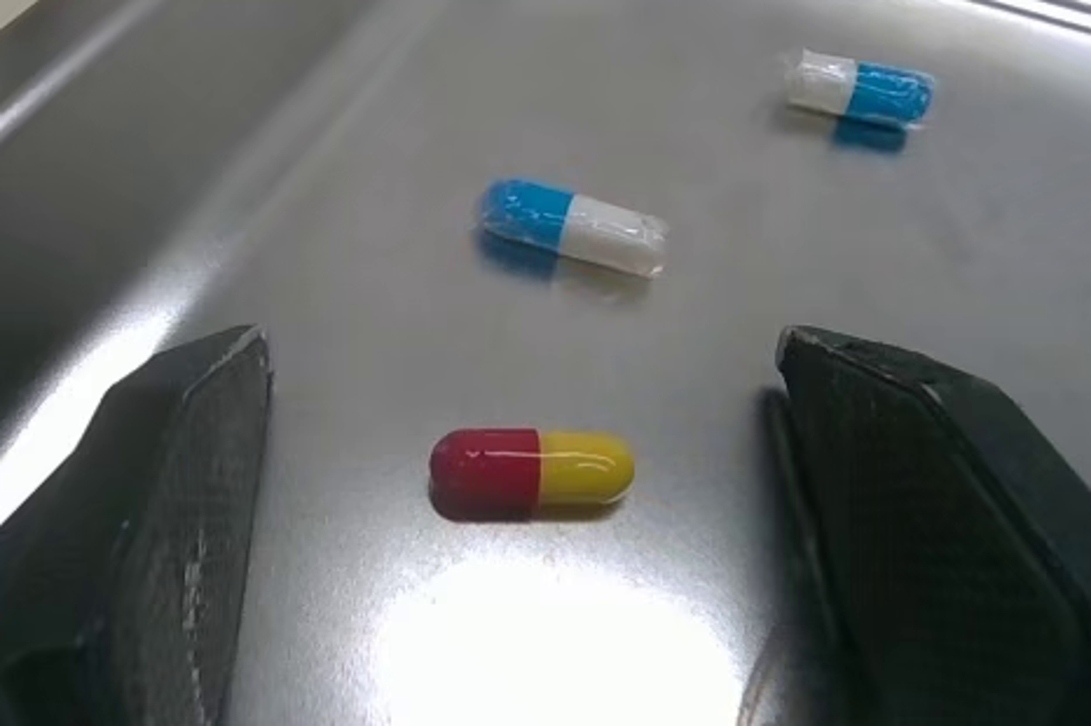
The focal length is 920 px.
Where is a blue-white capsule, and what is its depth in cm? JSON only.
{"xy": [834, 85], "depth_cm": 12.8}
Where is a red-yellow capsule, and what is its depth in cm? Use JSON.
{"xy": [490, 471], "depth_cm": 9.0}
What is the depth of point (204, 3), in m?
0.112
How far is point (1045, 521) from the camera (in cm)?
6.2
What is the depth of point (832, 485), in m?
0.093
